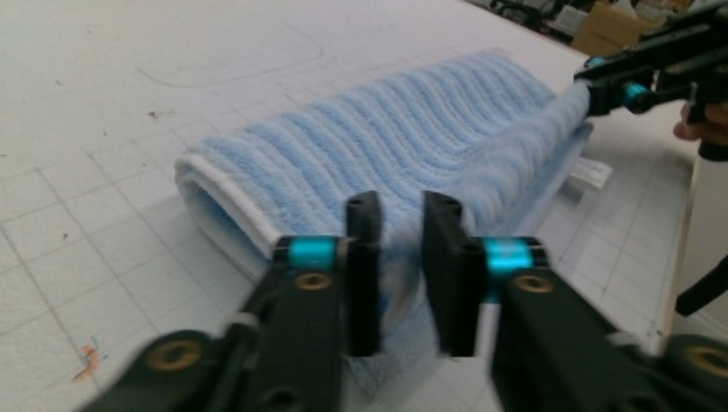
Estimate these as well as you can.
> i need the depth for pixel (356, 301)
around 80 mm
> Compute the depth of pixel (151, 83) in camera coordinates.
around 227 mm
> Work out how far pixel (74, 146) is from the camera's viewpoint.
around 175 mm
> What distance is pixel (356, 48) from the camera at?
around 334 mm
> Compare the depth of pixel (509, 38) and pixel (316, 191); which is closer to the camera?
pixel (316, 191)
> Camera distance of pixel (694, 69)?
around 222 mm
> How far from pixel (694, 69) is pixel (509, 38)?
around 281 mm
